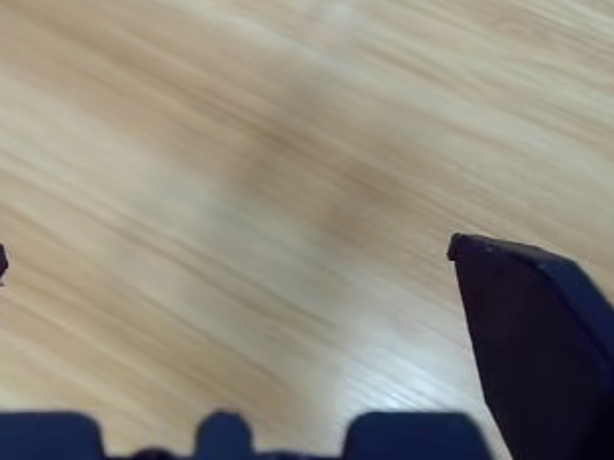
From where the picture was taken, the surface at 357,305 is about 31.0 centimetres away.
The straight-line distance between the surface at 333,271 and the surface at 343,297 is 1.4 centimetres.
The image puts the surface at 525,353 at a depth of 9.8 centimetres.
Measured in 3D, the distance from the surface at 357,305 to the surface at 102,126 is 17.3 centimetres.
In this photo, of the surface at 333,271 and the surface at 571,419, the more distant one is the surface at 333,271.
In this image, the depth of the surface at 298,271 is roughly 31.4 centimetres.
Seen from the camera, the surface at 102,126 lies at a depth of 32.9 centimetres.
